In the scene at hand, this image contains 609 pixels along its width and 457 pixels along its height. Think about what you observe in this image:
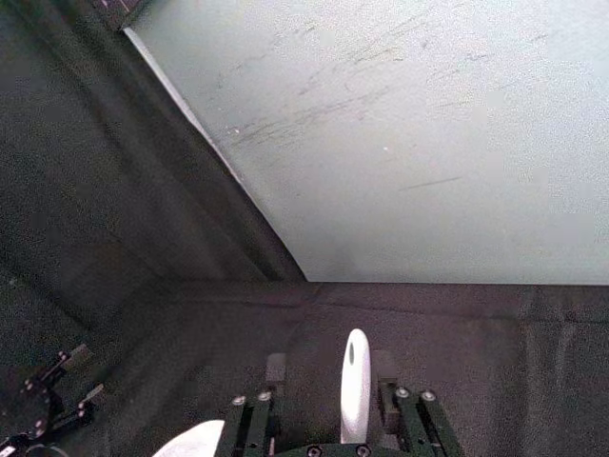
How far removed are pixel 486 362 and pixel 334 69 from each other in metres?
0.514

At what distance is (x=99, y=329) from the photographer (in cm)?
84.3

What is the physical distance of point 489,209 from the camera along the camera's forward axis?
0.662 meters

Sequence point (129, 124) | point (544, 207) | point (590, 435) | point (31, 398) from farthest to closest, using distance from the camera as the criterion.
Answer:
1. point (129, 124)
2. point (544, 207)
3. point (31, 398)
4. point (590, 435)

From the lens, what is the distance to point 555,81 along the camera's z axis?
0.490m

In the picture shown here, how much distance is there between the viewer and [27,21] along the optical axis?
0.736 metres

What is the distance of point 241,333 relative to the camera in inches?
20.89

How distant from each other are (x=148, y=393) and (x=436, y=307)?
16.49 inches

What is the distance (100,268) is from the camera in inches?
34.18

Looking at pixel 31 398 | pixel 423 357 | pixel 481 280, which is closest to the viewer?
pixel 423 357

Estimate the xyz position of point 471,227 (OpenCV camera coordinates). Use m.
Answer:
(0.316, -0.004, 0.704)

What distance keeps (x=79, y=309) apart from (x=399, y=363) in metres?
0.780

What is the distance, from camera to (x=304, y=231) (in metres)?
0.970

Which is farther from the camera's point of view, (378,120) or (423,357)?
(378,120)

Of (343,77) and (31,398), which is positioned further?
(343,77)

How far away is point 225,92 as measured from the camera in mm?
794

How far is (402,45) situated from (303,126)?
0.832ft

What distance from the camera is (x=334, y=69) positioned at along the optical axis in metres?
0.637

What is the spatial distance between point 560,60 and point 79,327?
3.341 ft

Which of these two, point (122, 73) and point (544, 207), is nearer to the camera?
point (544, 207)

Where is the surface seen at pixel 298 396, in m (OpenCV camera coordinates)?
(-0.006, 0.173, 0.386)

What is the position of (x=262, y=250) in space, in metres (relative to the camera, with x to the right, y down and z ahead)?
(-0.111, 0.058, 1.008)

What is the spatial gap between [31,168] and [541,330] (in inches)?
35.87
